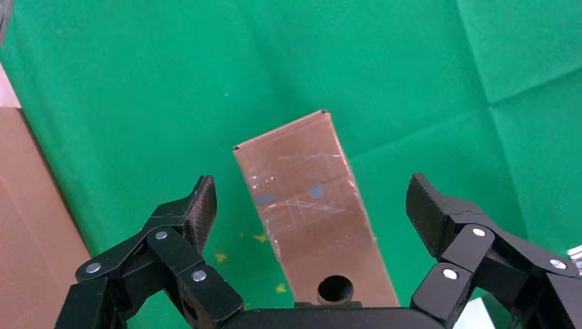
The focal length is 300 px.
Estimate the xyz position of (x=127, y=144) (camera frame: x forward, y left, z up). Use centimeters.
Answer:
(35.5, 19.5, 2.9)

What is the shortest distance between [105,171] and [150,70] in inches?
5.18

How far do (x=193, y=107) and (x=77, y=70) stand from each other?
13.3 centimetres

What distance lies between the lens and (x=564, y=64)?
0.410 metres

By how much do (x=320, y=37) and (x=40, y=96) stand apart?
0.329 meters

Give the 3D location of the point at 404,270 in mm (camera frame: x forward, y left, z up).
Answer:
(431, -164, -148)

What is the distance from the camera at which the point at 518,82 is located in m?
0.406

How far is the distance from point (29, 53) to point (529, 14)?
61.4cm

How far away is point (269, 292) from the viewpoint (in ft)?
1.355

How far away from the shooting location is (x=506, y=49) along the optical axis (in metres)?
0.397

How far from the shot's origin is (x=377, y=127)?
39.1 centimetres

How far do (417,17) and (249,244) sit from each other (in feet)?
1.201

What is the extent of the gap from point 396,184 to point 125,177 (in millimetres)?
348

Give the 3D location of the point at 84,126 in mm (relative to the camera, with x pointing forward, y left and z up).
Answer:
(345, 241, 49)

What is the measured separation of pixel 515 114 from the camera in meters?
0.411

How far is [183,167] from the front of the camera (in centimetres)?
36.8

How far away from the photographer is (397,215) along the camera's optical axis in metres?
0.416

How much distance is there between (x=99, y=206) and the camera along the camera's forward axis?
36.3cm

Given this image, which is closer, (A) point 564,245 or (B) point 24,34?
(B) point 24,34
